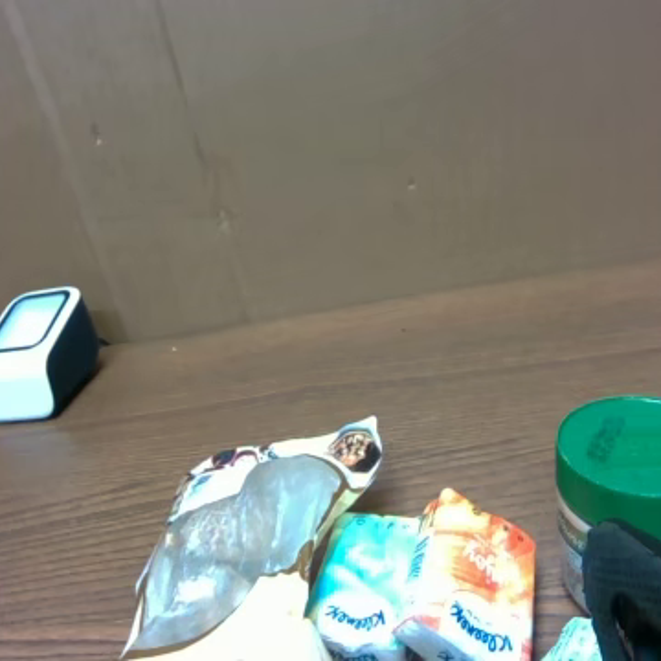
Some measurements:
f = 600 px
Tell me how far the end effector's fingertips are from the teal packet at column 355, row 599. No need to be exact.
21 cm

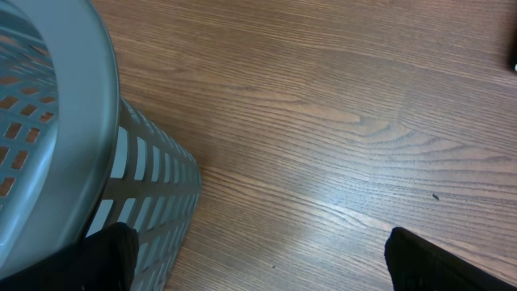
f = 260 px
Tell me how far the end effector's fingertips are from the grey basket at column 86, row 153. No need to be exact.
6 cm

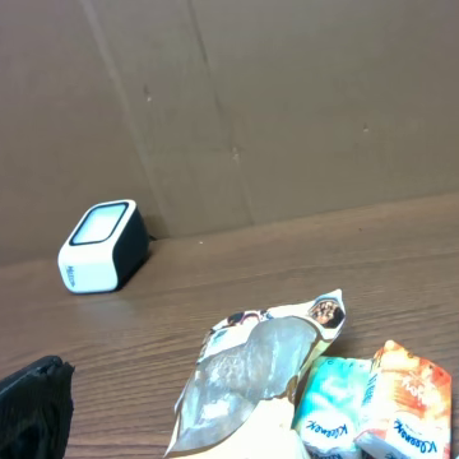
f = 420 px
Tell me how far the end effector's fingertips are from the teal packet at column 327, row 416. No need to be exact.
20 cm

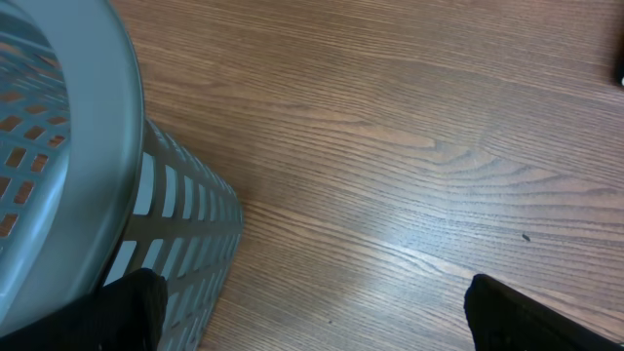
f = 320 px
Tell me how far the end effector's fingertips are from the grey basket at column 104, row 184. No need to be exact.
6 cm

